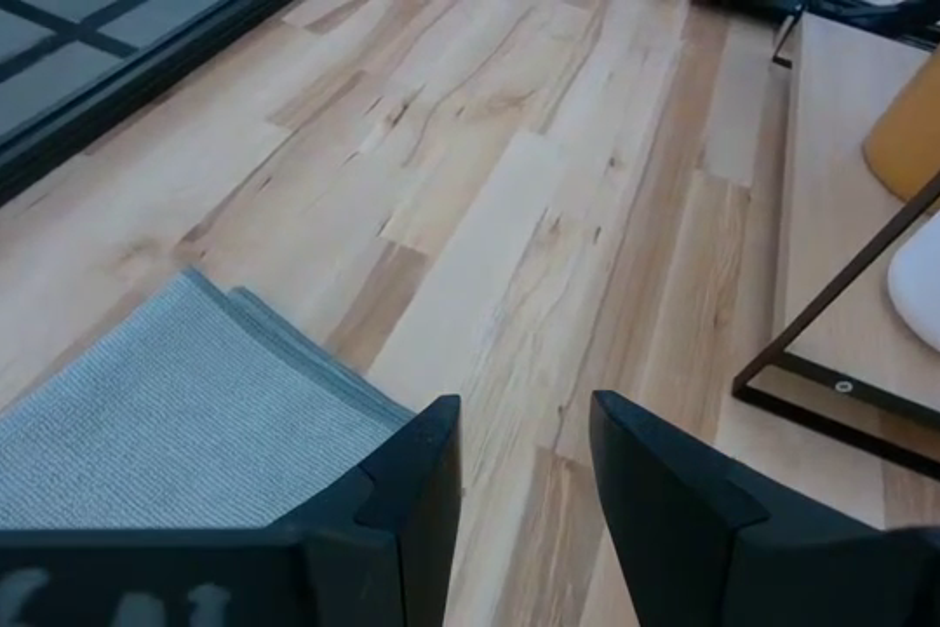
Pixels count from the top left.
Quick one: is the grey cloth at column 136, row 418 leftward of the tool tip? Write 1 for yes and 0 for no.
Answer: 1
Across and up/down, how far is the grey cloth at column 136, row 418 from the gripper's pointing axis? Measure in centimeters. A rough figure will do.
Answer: Left 15 cm, down 6 cm.
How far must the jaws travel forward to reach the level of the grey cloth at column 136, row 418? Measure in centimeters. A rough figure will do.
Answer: 11 cm.
